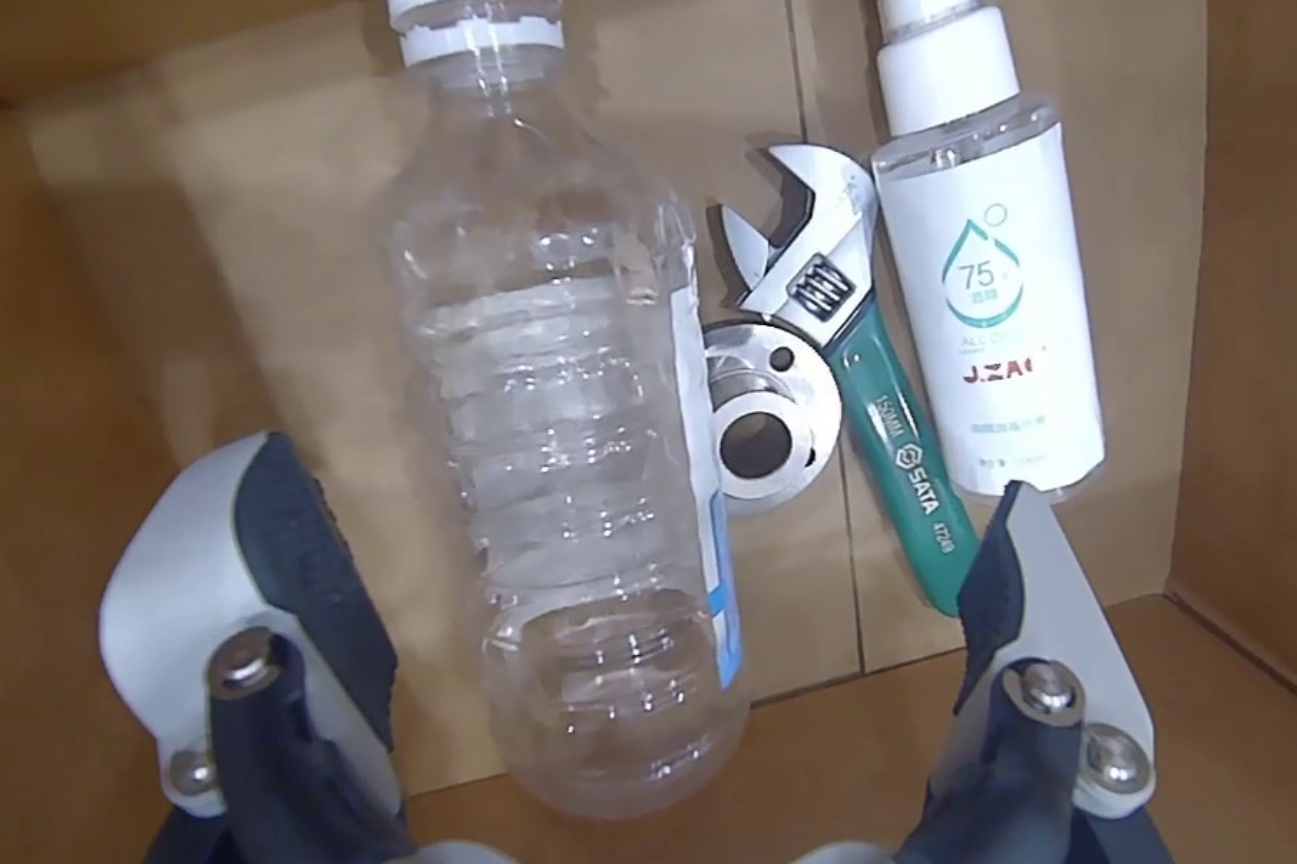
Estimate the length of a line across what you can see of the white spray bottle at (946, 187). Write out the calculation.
True span: about 4.0 cm
Edge pixels: (879, 197), (1065, 171)
Span in the image = sqrt((1065 - 879)^2 + (197 - 171)^2) = 188 px
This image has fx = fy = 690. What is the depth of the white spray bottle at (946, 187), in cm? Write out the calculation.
Depth = focal length * true span / span in the image = 690 * 4.0 / 188 = 14.7 cm
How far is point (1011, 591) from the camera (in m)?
0.096
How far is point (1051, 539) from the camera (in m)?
0.104
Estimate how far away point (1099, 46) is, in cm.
16.0
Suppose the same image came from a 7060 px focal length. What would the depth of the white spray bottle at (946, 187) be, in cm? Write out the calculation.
Depth = focal length * true span / span in the image = 7060 * 4.0 / 188 = 150.2 cm
